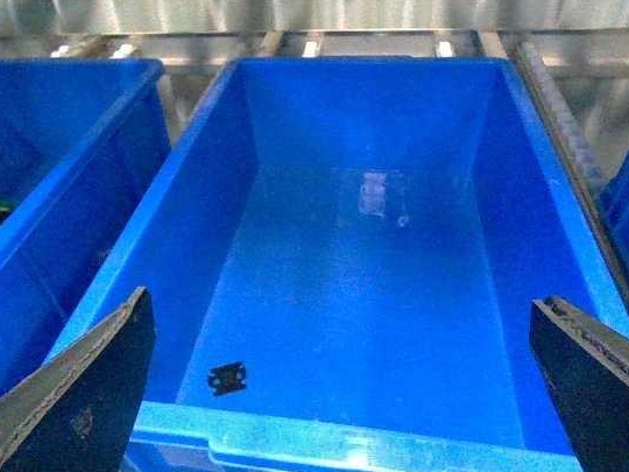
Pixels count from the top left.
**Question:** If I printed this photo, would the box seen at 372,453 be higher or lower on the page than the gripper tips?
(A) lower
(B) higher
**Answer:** (A) lower

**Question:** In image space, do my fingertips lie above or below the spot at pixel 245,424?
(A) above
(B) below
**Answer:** (A) above

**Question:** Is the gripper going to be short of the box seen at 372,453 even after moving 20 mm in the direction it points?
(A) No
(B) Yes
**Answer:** (B) Yes

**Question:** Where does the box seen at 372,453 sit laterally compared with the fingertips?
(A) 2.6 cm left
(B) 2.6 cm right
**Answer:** (B) 2.6 cm right

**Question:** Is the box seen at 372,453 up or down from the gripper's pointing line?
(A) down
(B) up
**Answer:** (A) down

